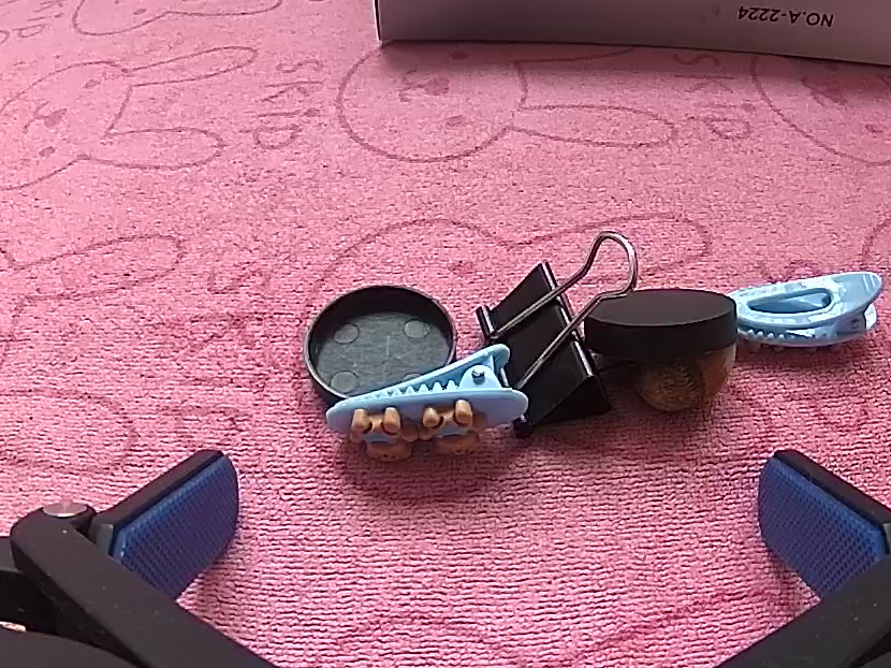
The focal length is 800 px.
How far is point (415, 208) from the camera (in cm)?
21.7
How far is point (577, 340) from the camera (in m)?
0.163
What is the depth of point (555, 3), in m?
0.270
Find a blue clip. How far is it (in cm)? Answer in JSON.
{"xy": [820, 311], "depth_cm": 17.5}
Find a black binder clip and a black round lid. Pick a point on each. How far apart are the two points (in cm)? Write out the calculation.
Black binder clip: pixel (535, 321), depth ≈ 16.9 cm
Black round lid: pixel (642, 325), depth ≈ 15.9 cm
Difference in the image plane ≈ 2.1 cm
Depth difference = 16.9 - 15.9 = 1.0 cm
Total distance = sqrt(difference in the image plane^2 + depth difference^2) = sqrt(2.1^2 + 1.0^2) = 2.3 cm
